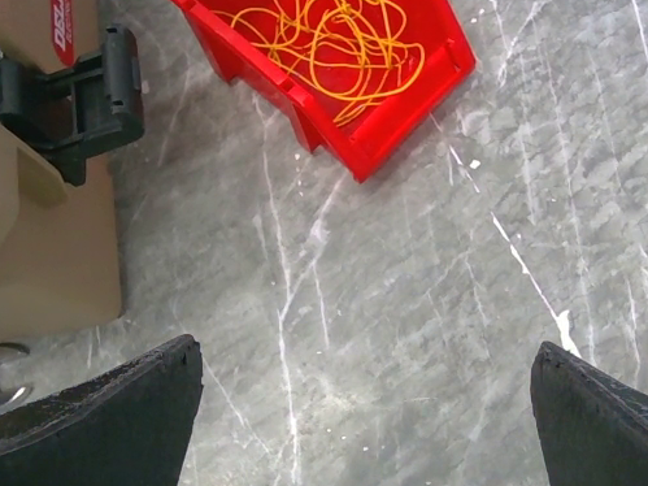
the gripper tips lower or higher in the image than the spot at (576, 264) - lower
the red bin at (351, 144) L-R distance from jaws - left by 2.0 centimetres
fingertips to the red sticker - 35.7 centimetres
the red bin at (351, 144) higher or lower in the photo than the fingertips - higher
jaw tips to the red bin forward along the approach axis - 21.1 centimetres
